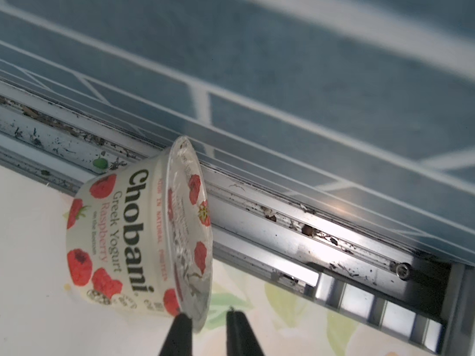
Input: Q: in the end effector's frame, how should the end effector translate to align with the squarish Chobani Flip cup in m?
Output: 0.027 metres left and 0.004 metres up to line up with the squarish Chobani Flip cup.
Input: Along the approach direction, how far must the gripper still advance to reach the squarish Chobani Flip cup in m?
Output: 0.032 metres from the fingertips.
